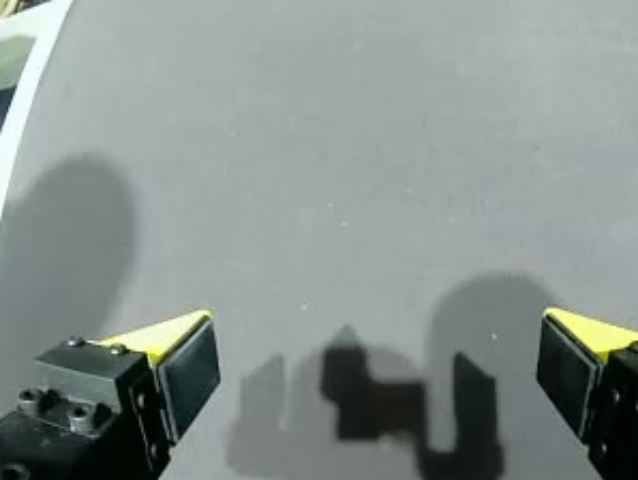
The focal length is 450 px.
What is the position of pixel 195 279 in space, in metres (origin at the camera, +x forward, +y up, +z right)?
(0.257, -0.024, -0.071)

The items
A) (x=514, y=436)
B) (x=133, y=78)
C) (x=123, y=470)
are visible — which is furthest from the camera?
(x=133, y=78)

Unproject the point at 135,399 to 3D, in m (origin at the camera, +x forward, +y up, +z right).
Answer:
(0.078, -0.031, -0.035)

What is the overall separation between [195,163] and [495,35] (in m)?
0.214

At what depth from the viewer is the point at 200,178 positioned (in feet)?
0.900

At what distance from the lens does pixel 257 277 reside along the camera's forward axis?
25.0 cm

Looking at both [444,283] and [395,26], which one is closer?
[444,283]

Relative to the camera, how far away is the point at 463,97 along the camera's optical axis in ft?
0.834

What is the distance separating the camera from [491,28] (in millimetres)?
264

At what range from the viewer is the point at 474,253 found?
0.751 ft

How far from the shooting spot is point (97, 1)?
35.9cm

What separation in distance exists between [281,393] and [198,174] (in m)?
0.140

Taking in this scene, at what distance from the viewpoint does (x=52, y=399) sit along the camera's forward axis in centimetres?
7.1

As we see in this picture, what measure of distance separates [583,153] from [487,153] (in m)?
0.060

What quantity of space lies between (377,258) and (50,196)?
9.62 inches

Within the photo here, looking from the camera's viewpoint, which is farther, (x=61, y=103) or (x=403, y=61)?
(x=61, y=103)

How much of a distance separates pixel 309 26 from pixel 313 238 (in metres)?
0.153

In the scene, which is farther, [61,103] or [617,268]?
[61,103]

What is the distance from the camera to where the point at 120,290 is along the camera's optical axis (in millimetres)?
265

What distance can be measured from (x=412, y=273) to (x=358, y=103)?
0.109m

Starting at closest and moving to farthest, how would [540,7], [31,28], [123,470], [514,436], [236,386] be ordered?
1. [123,470]
2. [514,436]
3. [236,386]
4. [540,7]
5. [31,28]

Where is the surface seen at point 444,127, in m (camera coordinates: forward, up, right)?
(0.251, 0.065, 0.073)

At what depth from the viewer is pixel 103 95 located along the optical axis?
316 mm
